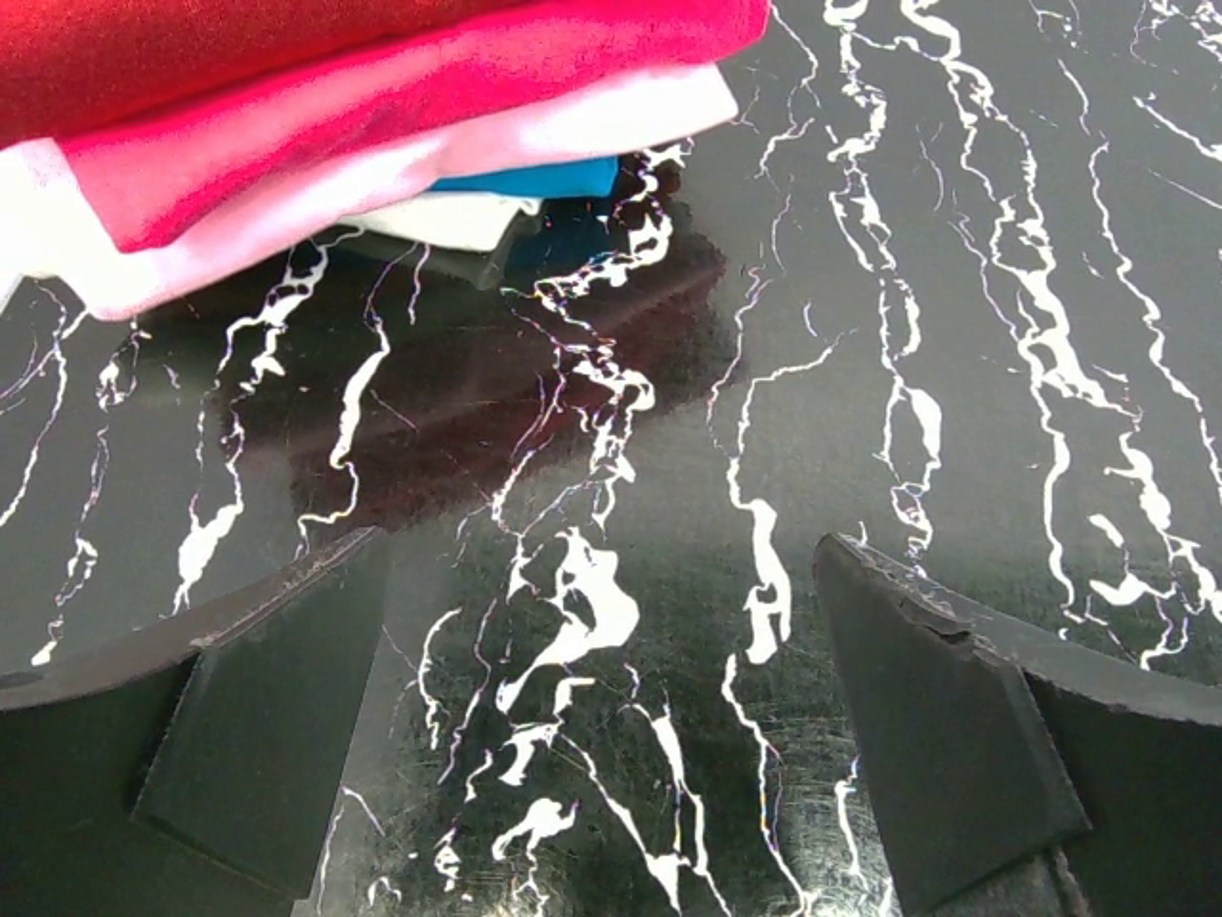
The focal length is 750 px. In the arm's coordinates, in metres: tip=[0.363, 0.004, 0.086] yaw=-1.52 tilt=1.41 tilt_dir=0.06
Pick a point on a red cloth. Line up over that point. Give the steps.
Red cloth: at (155, 172)
Spot straight below the gripper: (611, 669)
Offset right in the picture ≈ -0.114 m
Offset up in the picture ≈ 0.097 m
Picture right, in the arm's axes = (cos(yaw), sin(yaw)) = (cos(-1.52), sin(-1.52)) = (0.051, -0.999)
Picture up, in the arm's axes = (-sin(yaw), cos(yaw)) = (0.999, 0.051)
Move = offset right * picture right + offset up * picture up = -0.114 * (0.051, -0.999) + 0.097 * (0.999, 0.051) = (0.091, 0.119) m
Goal = tip + move = (0.363, 0.004) + (0.091, 0.119) = (0.454, 0.123) m
Length of the move = sqrt(0.091^2 + 0.119^2) = 0.150 m
Lined up before moving (within 0.02 m)? 0.150 >= 0.02, so no
